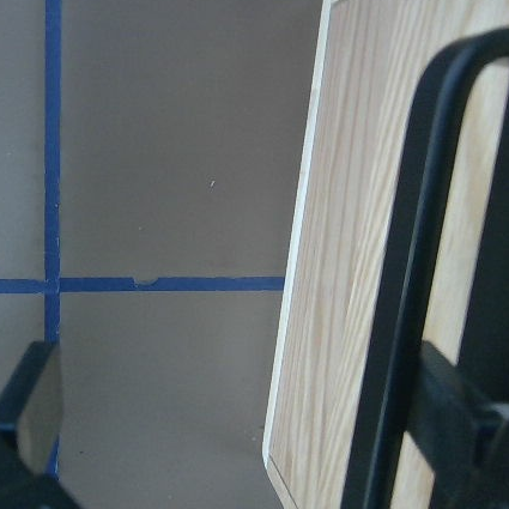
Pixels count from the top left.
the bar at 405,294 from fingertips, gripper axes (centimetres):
right 3.9, up 2.7 and back 2.5
